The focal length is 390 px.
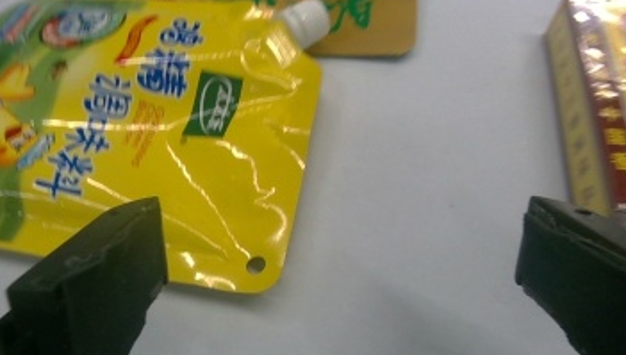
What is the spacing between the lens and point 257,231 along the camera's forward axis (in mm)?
142

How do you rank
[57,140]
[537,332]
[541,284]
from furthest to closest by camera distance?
[57,140]
[537,332]
[541,284]

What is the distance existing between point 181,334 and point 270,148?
0.076 meters

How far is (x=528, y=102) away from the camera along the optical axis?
0.181 meters

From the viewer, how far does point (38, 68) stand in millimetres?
173

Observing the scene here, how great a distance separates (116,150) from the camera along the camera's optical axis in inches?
6.05

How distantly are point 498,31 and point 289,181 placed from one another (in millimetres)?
146

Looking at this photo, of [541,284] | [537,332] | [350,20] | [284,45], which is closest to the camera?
[541,284]

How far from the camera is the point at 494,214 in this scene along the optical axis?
5.93 inches

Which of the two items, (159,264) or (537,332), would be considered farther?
(537,332)

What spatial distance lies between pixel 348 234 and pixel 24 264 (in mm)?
128

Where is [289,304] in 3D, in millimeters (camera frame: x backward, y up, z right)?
(-135, -45, -8)

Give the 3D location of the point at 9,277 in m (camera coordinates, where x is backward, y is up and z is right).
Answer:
(-0.147, -0.039, -0.118)

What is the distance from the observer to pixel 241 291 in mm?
132

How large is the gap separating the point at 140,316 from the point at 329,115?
0.128 meters

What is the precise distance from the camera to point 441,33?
21.1 centimetres

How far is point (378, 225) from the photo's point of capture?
15.0 cm

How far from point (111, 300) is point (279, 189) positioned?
0.287 ft

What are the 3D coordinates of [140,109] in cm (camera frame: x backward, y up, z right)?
(-16.2, 2.8, -7.3)

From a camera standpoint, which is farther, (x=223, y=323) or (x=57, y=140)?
(x=57, y=140)

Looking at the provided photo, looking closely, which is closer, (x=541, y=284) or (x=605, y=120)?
(x=541, y=284)

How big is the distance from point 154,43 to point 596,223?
0.178 meters

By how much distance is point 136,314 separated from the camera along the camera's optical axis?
7.5cm
